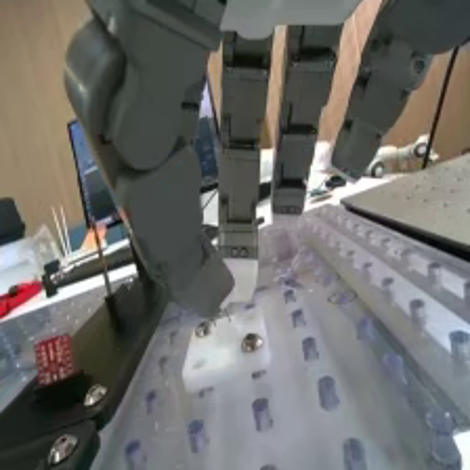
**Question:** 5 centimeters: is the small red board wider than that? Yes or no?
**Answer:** no

